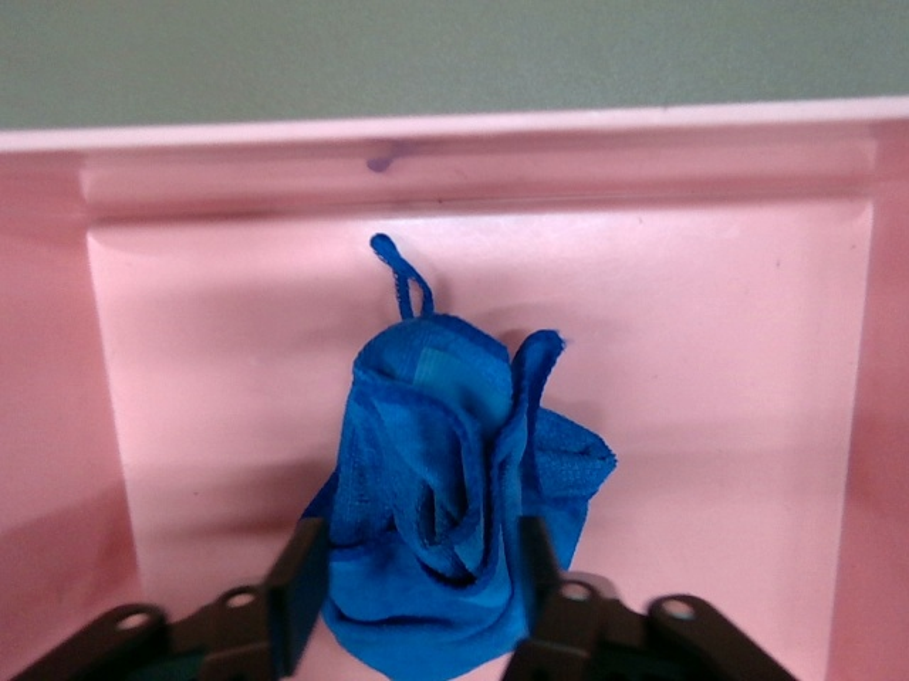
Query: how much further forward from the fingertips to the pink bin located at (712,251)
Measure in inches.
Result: 2.4
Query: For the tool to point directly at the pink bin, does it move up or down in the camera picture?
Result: up
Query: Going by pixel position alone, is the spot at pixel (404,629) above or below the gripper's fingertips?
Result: below
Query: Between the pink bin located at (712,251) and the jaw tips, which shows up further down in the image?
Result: the jaw tips
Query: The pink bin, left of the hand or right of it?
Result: right
